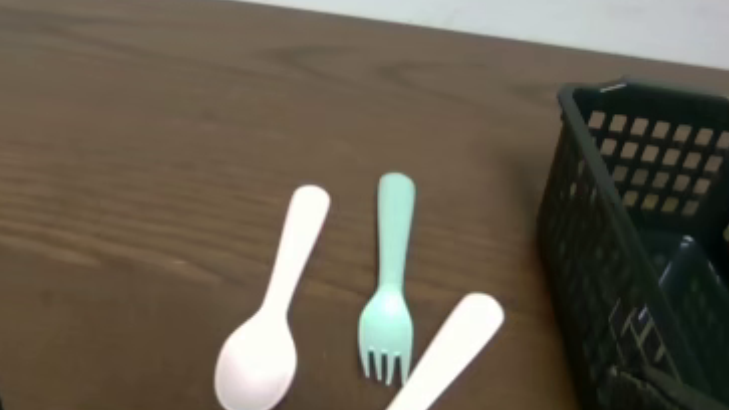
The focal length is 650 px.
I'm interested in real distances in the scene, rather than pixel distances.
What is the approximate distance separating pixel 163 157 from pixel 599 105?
25.0 cm

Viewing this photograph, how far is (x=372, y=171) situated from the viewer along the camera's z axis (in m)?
0.413

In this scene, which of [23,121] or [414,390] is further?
[23,121]

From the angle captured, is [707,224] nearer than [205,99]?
Yes

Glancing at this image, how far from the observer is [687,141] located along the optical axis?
14.69 inches

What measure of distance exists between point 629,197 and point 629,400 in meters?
0.321

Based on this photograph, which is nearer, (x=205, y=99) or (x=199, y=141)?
(x=199, y=141)

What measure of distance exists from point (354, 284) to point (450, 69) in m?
0.268

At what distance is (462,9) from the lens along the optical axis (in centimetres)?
59.2

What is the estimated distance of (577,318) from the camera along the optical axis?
1.046 ft

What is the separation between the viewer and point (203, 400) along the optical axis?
26.9 cm

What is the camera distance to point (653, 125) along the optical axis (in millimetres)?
366

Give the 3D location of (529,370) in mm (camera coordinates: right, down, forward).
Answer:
(75, 76, 316)

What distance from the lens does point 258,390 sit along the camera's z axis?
0.877 feet

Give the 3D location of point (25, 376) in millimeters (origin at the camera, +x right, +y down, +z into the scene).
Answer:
(-141, 71, 260)

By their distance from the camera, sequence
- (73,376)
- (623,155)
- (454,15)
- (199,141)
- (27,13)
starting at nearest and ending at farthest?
(73,376), (623,155), (199,141), (27,13), (454,15)

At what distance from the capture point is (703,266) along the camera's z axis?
39.7 centimetres

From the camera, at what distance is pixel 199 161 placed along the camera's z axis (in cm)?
39.1

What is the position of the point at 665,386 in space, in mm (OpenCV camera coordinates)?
(38, 23, 88)

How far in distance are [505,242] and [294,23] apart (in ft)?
0.957

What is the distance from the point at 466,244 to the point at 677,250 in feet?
0.423

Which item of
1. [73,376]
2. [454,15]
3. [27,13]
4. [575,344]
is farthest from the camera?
[454,15]

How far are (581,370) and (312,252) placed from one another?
14.0 cm
